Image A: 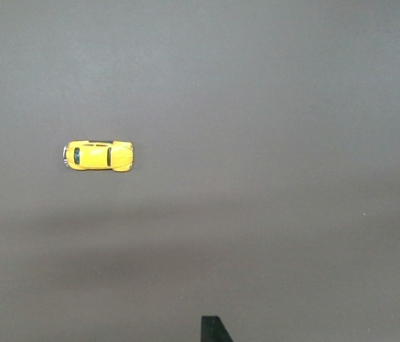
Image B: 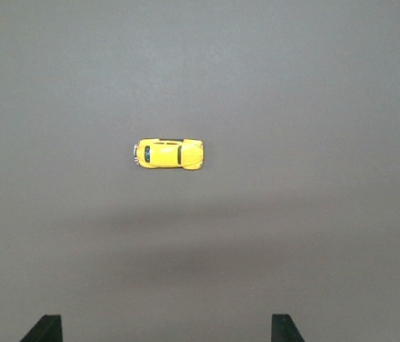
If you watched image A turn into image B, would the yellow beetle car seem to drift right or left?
right
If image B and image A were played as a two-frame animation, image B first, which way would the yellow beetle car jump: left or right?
left
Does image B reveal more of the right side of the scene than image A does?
no
